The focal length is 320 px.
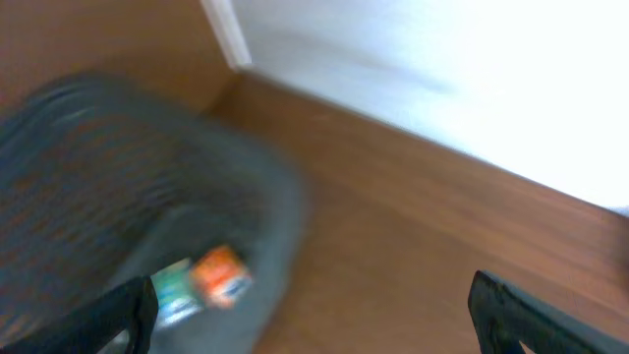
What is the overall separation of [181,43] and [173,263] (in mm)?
354

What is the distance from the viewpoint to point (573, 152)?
1.505ft

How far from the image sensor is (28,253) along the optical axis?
1.125 ft

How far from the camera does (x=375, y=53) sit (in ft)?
1.663

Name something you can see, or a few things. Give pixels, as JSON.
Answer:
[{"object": "grey mesh basket", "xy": [128, 168]}]

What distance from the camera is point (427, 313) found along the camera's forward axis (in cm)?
45.3

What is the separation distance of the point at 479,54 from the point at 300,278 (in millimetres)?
402

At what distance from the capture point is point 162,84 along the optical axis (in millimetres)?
527

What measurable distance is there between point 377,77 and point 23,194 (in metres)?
0.500

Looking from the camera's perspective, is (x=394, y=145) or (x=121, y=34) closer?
(x=121, y=34)

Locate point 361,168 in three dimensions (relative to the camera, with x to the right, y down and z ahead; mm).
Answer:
(79, -16, 565)

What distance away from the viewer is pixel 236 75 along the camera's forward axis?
0.681m

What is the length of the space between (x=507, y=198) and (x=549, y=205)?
64 mm

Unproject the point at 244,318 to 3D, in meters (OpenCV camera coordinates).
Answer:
(-0.099, 0.192, 0.436)

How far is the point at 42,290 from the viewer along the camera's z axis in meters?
0.374

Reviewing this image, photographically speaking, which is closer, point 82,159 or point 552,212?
point 82,159

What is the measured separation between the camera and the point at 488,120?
49.5 centimetres

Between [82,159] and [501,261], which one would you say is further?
[501,261]
